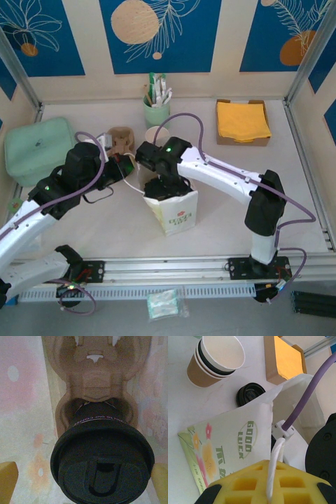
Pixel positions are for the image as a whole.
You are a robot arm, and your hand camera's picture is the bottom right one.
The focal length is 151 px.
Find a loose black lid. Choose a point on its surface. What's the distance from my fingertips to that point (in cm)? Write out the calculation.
Where the fingertips would meet: pixel (269, 468), depth ≈ 9.4 cm
Loose black lid: pixel (249, 394), depth ≈ 43.1 cm
Ahead = object depth - fingertip depth = 43.1 - 9.4 = 33.7 cm
Right of the fingertips ≈ -5.1 cm
Down from the fingertips ≈ -8.6 cm
Distance = √(ahead² + right² + down²) = √(33.7² + (-5.1)² + (-8.6)²) = 35.2 cm
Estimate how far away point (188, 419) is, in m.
0.33
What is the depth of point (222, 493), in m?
0.06
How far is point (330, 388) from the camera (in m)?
0.79
